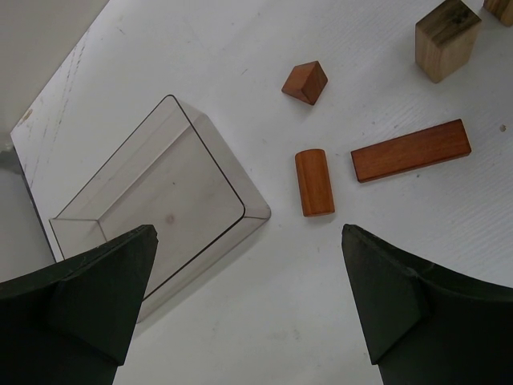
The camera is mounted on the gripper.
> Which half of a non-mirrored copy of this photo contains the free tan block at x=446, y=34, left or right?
right
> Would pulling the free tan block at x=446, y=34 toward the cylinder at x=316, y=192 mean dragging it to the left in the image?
yes
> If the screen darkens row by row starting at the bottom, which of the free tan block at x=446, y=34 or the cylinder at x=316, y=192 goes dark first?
the cylinder
